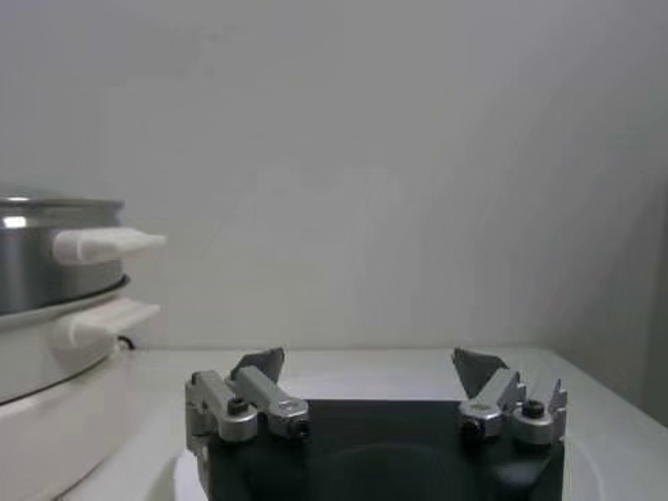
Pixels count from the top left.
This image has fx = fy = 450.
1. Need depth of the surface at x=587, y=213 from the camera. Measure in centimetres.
66.9 cm
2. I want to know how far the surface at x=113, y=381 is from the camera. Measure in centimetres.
39.2 cm
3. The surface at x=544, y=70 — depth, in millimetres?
642 mm
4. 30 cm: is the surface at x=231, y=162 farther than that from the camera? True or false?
true
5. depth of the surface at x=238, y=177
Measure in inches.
26.1 in
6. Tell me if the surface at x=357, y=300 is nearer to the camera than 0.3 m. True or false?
false
